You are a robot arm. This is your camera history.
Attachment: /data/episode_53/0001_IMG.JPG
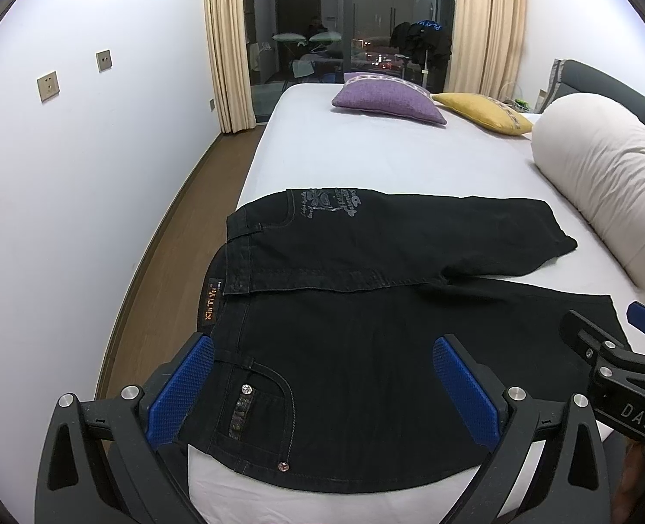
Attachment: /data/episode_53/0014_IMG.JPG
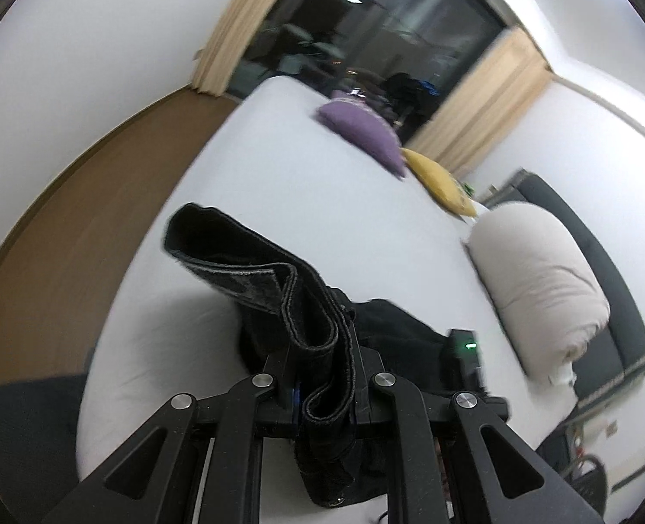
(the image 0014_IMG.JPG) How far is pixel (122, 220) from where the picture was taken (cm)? 94.9
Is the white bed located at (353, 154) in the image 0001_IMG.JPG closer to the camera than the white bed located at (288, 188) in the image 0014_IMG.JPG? no
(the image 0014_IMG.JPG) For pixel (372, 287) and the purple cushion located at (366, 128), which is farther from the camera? purple cushion located at (366, 128)
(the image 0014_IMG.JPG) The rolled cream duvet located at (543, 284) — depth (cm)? 69.7
